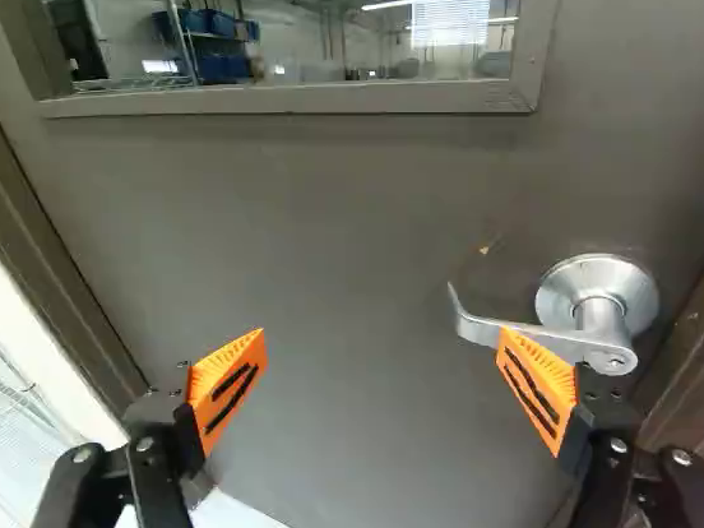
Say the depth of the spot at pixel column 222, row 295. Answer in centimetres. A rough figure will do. It's roughly 43 cm from the lens.
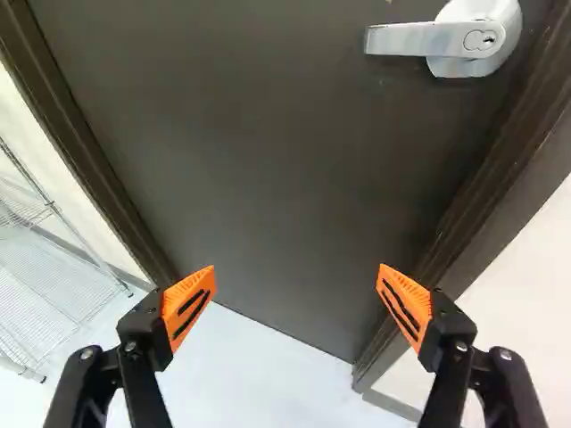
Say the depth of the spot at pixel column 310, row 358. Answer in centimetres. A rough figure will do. It's roughly 91 cm from the lens.
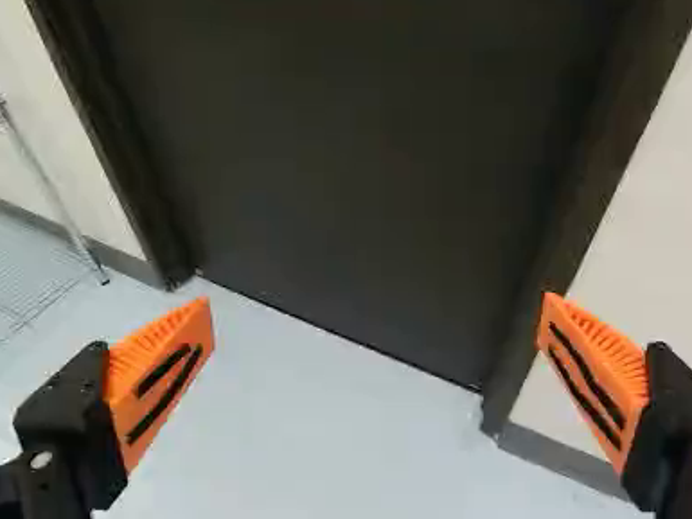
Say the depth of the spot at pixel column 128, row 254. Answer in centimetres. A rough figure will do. It's roughly 128 cm from the lens.
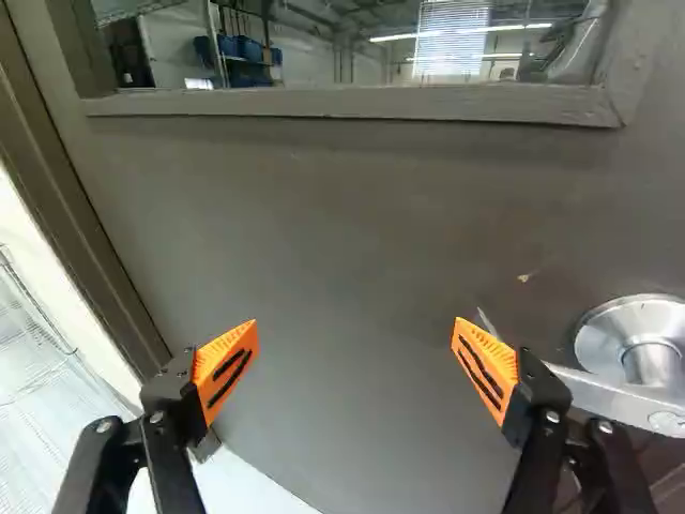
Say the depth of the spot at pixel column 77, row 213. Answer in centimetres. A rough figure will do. It's roughly 51 cm from the lens.
